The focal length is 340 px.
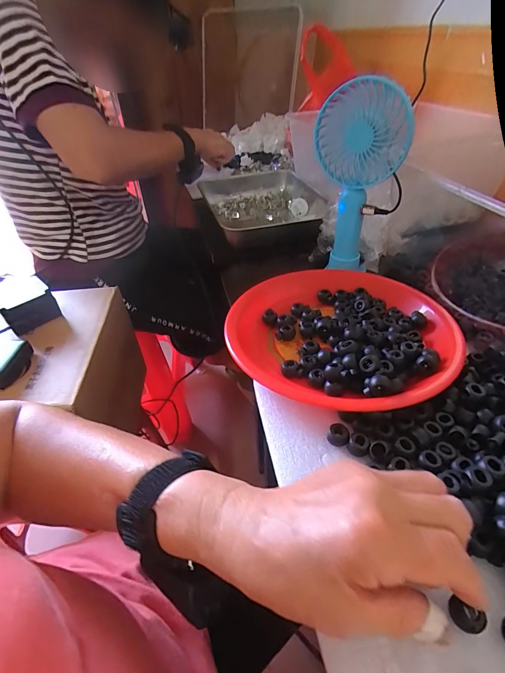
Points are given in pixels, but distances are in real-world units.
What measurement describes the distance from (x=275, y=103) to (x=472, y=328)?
3.531 feet

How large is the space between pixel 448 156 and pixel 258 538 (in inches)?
26.53

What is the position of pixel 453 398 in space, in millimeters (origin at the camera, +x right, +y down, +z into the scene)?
(169, 52, 288)

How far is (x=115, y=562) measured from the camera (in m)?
0.348

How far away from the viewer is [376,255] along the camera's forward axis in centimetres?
46.5

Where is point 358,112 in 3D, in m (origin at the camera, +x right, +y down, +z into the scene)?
(0.111, -0.235, 0.359)

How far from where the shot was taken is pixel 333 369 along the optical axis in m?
0.301

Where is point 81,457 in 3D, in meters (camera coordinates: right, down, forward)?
(-0.125, 0.088, 0.250)

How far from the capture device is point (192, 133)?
68.7 cm

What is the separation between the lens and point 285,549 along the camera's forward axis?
0.546ft

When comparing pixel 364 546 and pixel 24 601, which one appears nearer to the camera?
pixel 364 546

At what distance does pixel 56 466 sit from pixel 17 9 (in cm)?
52.7

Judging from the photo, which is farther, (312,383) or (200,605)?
(312,383)

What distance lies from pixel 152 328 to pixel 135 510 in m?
0.628

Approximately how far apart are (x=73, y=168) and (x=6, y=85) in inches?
5.41

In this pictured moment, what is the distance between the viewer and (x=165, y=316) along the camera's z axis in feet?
2.509

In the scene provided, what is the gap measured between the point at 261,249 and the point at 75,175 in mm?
388

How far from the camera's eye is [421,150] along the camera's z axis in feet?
1.973

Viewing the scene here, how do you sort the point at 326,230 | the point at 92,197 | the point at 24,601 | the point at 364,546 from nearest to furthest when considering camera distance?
the point at 364,546, the point at 24,601, the point at 326,230, the point at 92,197

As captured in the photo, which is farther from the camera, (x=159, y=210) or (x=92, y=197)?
(x=159, y=210)

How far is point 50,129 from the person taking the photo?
20.82 inches

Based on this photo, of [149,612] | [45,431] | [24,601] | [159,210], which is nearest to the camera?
[24,601]

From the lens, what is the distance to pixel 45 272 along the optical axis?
76.3cm
